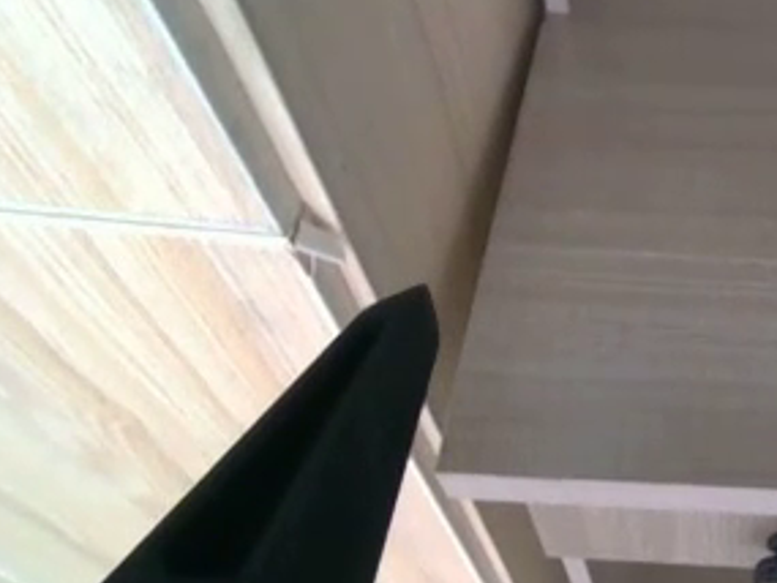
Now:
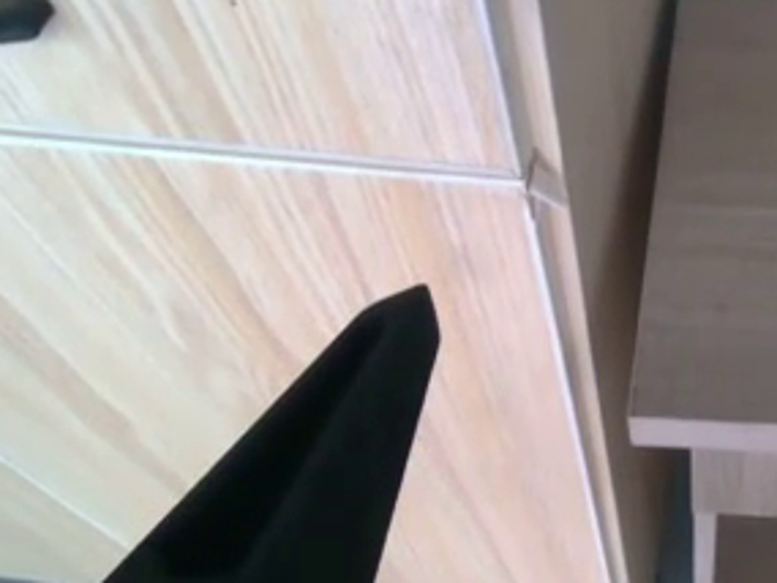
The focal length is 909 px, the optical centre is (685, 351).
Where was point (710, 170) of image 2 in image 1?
[553, 207]
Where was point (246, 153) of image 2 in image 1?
[0, 209]
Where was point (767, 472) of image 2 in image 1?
[608, 522]
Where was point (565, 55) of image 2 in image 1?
[331, 105]
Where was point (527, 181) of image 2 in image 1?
[291, 237]
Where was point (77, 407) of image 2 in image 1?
out of view
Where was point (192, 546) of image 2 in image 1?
on the gripper
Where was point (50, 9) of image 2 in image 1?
out of view
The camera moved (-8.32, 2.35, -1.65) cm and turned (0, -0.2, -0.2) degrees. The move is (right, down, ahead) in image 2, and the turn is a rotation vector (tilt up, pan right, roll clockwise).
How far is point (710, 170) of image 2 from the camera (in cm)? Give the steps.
Match in image 1: (553, 207)
Lens distortion: small
Corrected for the turn = (553, 207) rotated by (0, 0.2, 0.2) degrees = (557, 207)
Parallax in x = 557 - 710 = -153 px
Pixels from centre = 557 - 685 = -128 px
Depth = (focal length * move right - pixels from centre * move ahead) / parallax = (909 * (-8.32) - (-128) * (-1.65)) / (-153) = (-7562.88 - 211.2) / (-153) = -7774.08 / (-153) = 50.8 cm
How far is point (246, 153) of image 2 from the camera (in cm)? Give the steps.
Match in image 1: (0, 209)
Lens distortion: small
Corrected for the turn = (0, 209) rotated by (0, 0.2, 0.2) degrees = (5, 207)
Parallax in x = 5 - 246 = -241 px
Pixels from centre = 5 - 685 = -680 px
Depth = (focal length * move right - pixels from centre * move ahead) / parallax = (909 * (-8.32) - (-680) * (-1.65)) / (-241) = (-7562.88 - 1122) / (-241) = -8684.88 / (-241) = 36.0 cm
